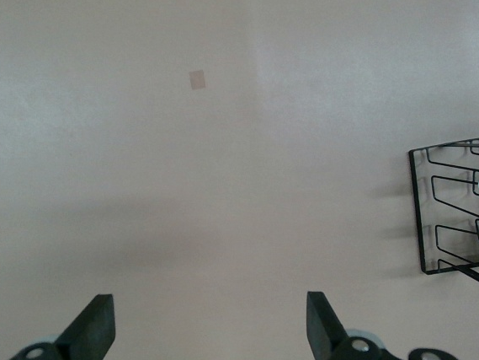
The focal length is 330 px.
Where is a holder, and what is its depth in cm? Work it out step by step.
Location: (457, 223)
Endpoints: (453, 142), (453, 271)
Size in the image = 271 − 142 = 129 px
True size ≈ 22.9 cm
Depth = focal length × true size ÷ size in the image = 330 × 22.9 ÷ 129 = 58.6 cm
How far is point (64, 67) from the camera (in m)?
0.543
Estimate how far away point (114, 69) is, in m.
0.544
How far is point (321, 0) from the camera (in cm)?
53.4
